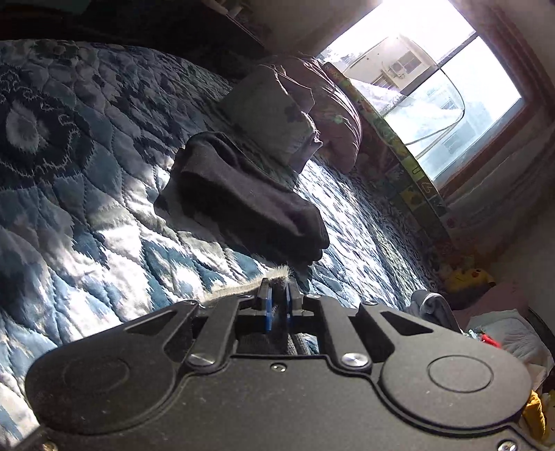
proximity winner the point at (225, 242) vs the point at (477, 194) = The point at (225, 242).
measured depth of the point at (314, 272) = 0.377 m.
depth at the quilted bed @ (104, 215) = 0.170 m.
